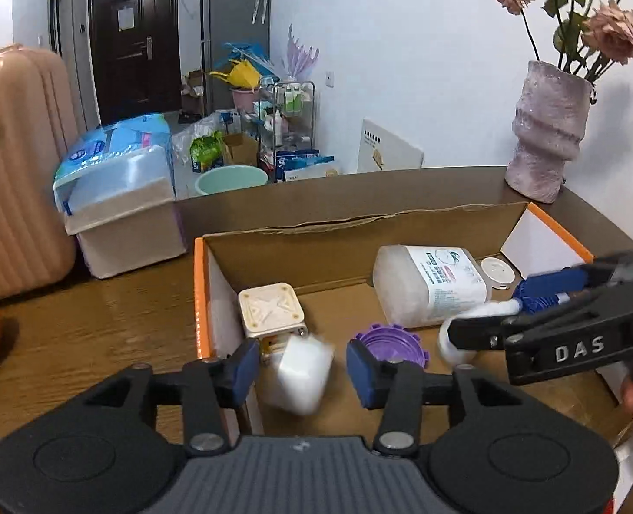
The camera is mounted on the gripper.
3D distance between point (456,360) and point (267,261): 153 mm
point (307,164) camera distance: 1679 mm
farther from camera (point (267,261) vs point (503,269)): point (503,269)
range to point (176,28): 3105 mm
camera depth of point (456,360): 201 mm
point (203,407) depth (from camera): 71 mm
